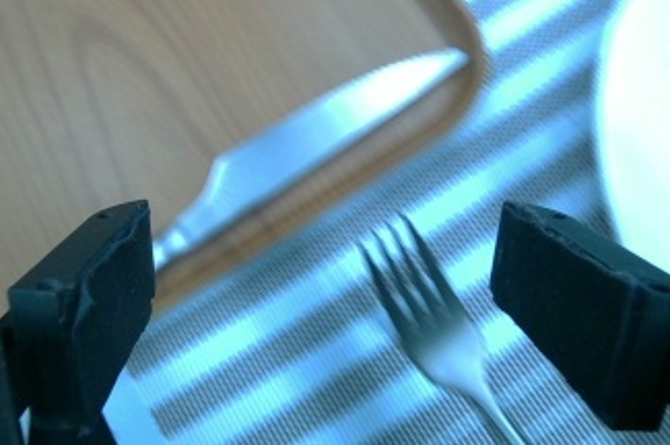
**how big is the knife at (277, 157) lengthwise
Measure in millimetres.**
117 millimetres

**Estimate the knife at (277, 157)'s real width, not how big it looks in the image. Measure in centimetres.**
2.0 centimetres

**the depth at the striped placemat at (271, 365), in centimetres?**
15.3 centimetres

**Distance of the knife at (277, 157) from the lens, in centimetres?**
15.9 centimetres

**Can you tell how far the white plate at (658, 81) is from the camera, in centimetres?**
13.2 centimetres

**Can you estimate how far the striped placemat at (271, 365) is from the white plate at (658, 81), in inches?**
5.9 inches

